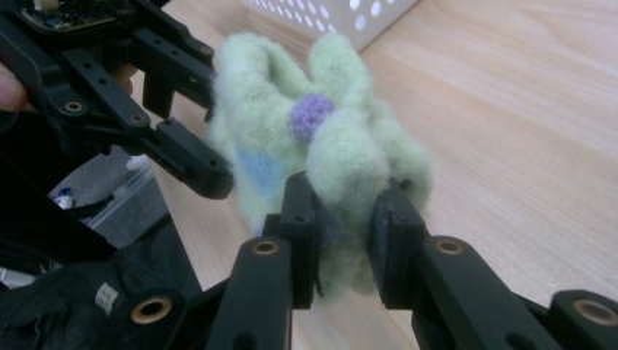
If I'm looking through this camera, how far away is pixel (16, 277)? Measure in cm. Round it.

It's roughly 121 cm from the lens.

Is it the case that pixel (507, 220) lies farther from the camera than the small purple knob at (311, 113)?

yes

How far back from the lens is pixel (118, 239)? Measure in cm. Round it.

About 115 cm.

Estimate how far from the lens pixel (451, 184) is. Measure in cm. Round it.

16 cm or so.

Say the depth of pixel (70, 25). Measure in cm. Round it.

It's 14 cm away.

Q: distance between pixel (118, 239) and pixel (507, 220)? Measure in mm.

1298 mm or so.

